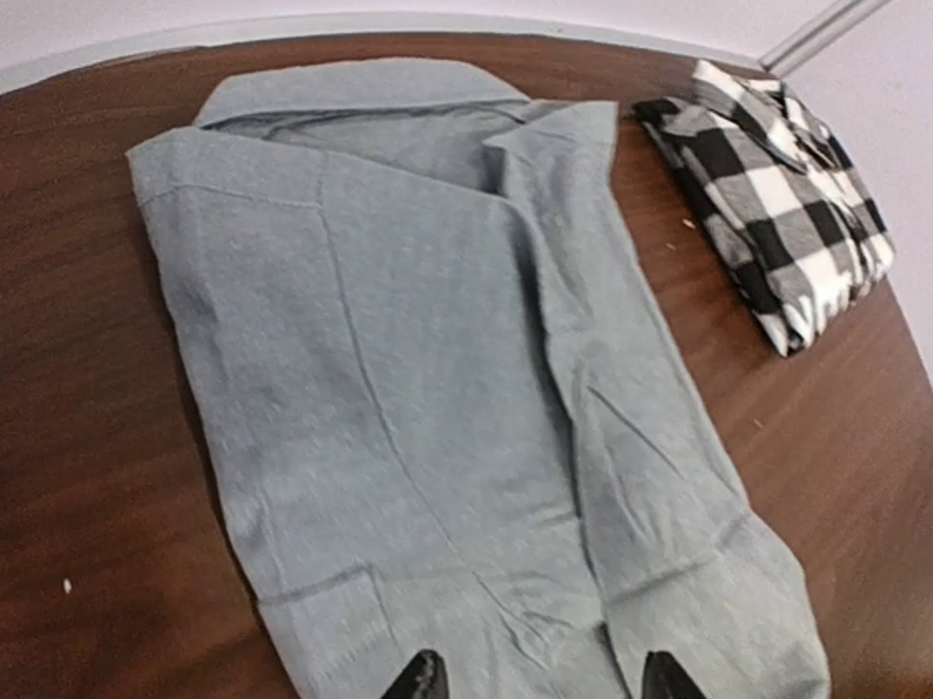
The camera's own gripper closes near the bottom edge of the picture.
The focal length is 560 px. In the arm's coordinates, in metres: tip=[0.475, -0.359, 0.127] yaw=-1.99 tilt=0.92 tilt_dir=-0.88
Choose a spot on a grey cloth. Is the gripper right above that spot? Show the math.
Grey cloth: at (475, 467)
Where the gripper would land: (395, 635)
Offset right in the picture ≈ 0.027 m
Offset up in the picture ≈ 0.062 m
Picture right, in the arm's axes = (cos(yaw), sin(yaw)) = (cos(-1.99), sin(-1.99)) = (-0.407, -0.913)
Picture up, in the arm's axes = (-sin(yaw), cos(yaw)) = (0.913, -0.407)
Move = offset right × picture right + offset up × picture up = 0.027 × (-0.407, -0.913) + 0.062 × (0.913, -0.407) = (0.046, -0.050) m
Goal = tip + move = (0.475, -0.359) + (0.046, -0.050) = (0.521, -0.409) m
Distance to move = √(0.046² + (-0.050)²) = 0.068 m
Lined up (within 0.02 m)? 0.068 ≥ 0.02, so no
